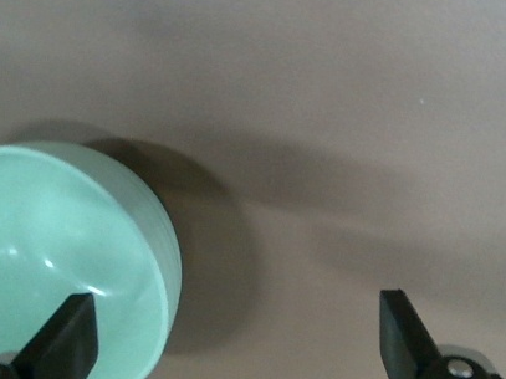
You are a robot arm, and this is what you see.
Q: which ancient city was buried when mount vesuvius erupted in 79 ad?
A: pompeii was buried by the eruption, along with nearby herculaneum.
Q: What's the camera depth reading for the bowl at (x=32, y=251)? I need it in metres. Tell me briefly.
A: Roughly 0.269 m.
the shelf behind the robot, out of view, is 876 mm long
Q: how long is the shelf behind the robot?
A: 876 mm
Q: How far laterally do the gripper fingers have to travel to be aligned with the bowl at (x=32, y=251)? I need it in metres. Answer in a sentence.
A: That's 0.122 m left.
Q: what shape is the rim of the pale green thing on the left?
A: round
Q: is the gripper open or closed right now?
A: it's open
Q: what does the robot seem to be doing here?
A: maybe reaching to grasp a bowl
